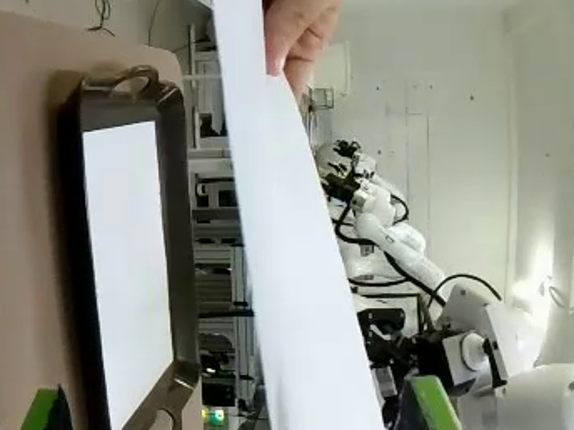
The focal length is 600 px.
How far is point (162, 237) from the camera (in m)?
0.702
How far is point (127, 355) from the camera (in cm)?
59.0
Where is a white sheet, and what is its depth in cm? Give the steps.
Location: (117, 154)
Endpoints: (118, 127), (139, 403)
Span in the image = √((139 - 118)² + (403 - 127)²) = 277 px
Real span ≈ 29.0 cm
Distance from the camera = focal length × real span / span in the image = 600 × 29.0 / 277 = 62.8 cm
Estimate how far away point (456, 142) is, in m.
4.691
